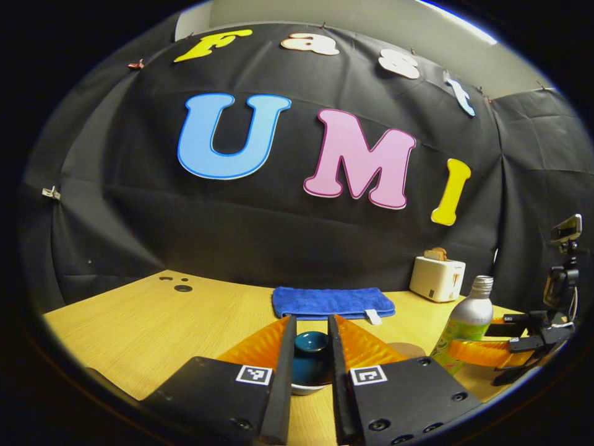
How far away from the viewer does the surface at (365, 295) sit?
49.9 centimeters
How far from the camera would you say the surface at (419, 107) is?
56.2 centimeters
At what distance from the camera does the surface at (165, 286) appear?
44.3 centimeters
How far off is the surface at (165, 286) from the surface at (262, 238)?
33.3 centimeters
